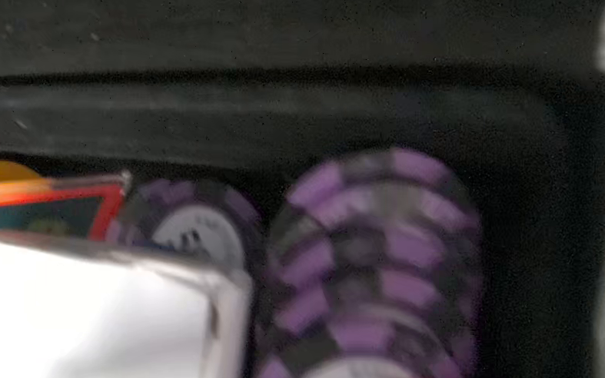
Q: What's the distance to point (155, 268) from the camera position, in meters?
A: It's roughly 0.09 m from the lens.
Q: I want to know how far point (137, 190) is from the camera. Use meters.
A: Depth: 0.13 m.
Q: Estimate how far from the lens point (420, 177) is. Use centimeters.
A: Roughly 10 cm.
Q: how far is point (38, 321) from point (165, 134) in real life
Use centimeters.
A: Approximately 5 cm.
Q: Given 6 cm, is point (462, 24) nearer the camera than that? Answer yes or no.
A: No
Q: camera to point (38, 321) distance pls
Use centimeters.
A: I'd say 9 cm.
